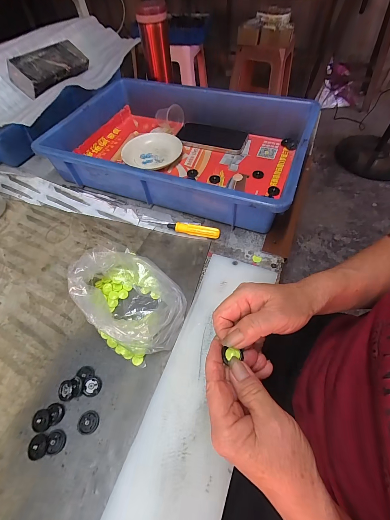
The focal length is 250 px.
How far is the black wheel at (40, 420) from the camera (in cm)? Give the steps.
Edges: (41, 409), (41, 432)
Real span parallel to the image plane ≈ 2.4 cm
Span in pixels = 432 - 409 = 23 px
Depth = focal length * real span / span in pixels = 250 * 2.4 / 23 = 26.1 cm
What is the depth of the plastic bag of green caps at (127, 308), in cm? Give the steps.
Edges: (90, 251), (171, 349)
Real span parallel to the image plane ≈ 15.5 cm
Span in pixels = sqrt((171 - 90)^2 + (349 - 251)^2) = 127 px
Depth = focal length * real span / span in pixels = 250 * 15.5 / 127 = 30.5 cm
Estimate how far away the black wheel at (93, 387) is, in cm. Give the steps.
Edges: (92, 376), (92, 397)
Real span parallel to the image plane ≈ 2.3 cm
Span in pixels = 397 - 376 = 21 px
Depth = focal length * real span / span in pixels = 250 * 2.3 / 21 = 27.4 cm
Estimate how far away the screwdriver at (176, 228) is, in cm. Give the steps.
Edges: (142, 221), (220, 234)
Real span parallel to the image plane ≈ 12.4 cm
Span in pixels = sqrt((220 - 142)^2 + (234 - 221)^2) = 79 px
Depth = focal length * real span / span in pixels = 250 * 12.4 / 79 = 39.2 cm
